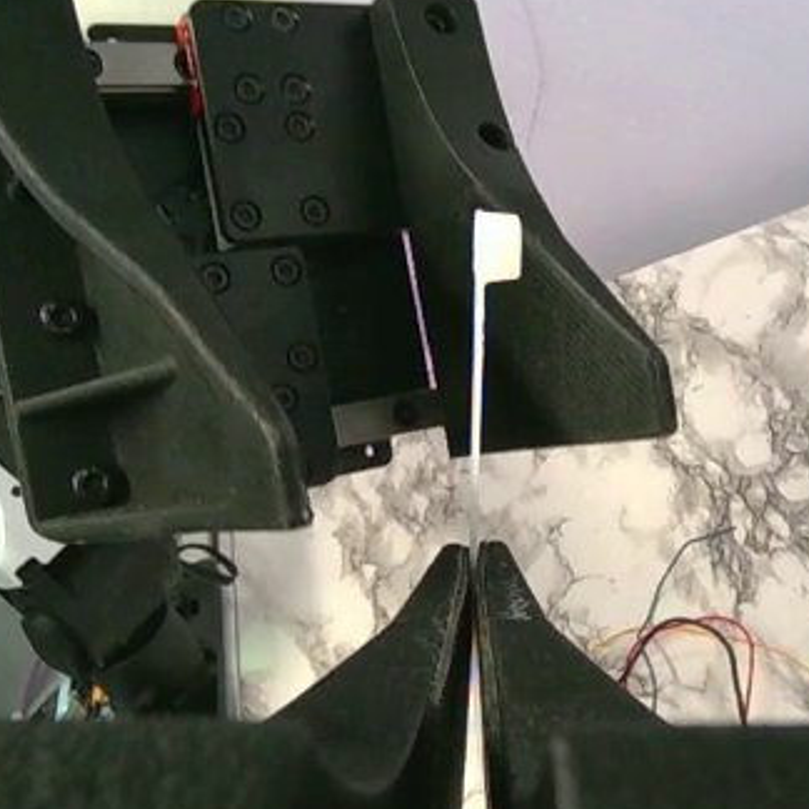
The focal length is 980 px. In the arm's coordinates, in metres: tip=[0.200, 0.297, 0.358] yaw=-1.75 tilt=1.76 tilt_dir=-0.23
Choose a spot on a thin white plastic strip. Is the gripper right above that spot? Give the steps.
Thin white plastic strip: pixel (495, 233)
Going straight down, the gripper lands: below the image
Offset right in the image ~ 0.015 m
Offset up in the image ~ 0.047 m
Image right, in the arm's axes = (cos(yaw), sin(yaw)) = (cos(-1.75), sin(-1.75)) = (-0.178, -0.984)
Image up, in the arm's axes = (-sin(yaw), cos(yaw)) = (0.984, -0.178)
Move = offset right * image right + offset up * image up = 0.015 * (-0.178, -0.984) + 0.047 * (0.984, -0.178) = (0.044, -0.023) m
Goal = tip + move = (0.200, 0.297) + (0.044, -0.023) = (0.244, 0.274) m
Length of the move = sqrt(0.044**2 + (-0.023)**2) = 0.050 m
Lined up (within 0.02 m)? 0.050 >= 0.02, so no
